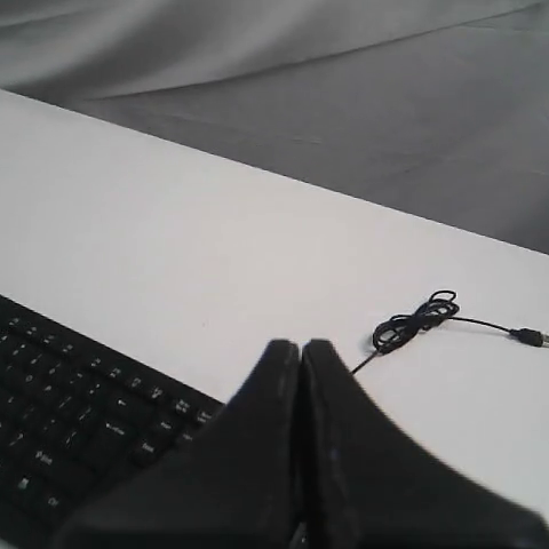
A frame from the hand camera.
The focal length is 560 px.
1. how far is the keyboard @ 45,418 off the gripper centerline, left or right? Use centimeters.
17.0 left
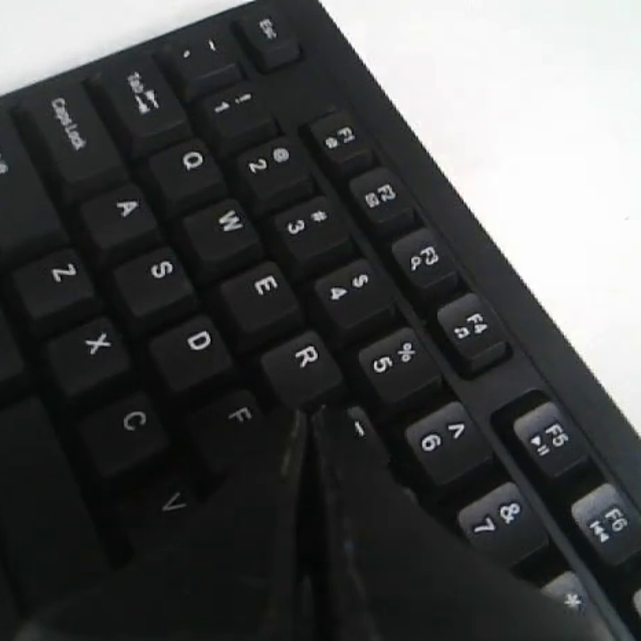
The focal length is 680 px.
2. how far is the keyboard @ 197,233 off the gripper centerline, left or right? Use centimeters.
2.4 left
